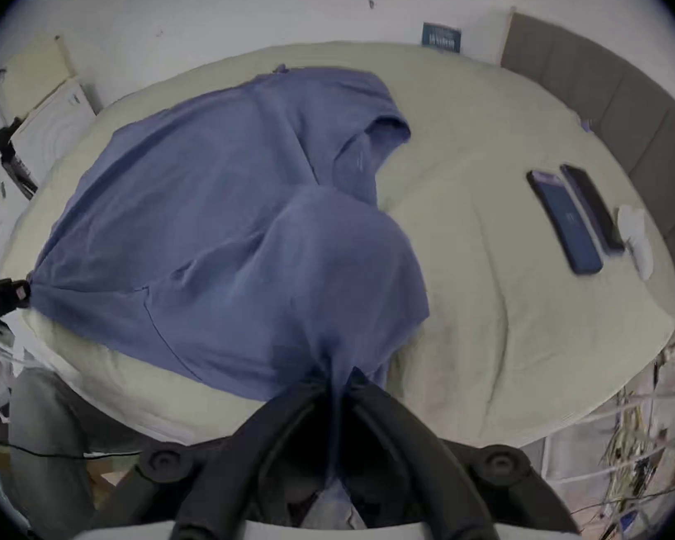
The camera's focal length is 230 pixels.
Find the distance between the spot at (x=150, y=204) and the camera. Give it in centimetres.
Roughly 20.6 centimetres from the viewpoint.

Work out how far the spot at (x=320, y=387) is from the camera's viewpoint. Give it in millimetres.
It's 87 millimetres away.

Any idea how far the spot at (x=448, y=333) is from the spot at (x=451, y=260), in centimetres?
About 5.8 centimetres apart.

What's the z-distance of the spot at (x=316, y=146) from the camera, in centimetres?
The depth is 22.3 centimetres.

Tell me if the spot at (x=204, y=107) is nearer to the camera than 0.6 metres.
yes

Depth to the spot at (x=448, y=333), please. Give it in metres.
That's 0.157 metres.

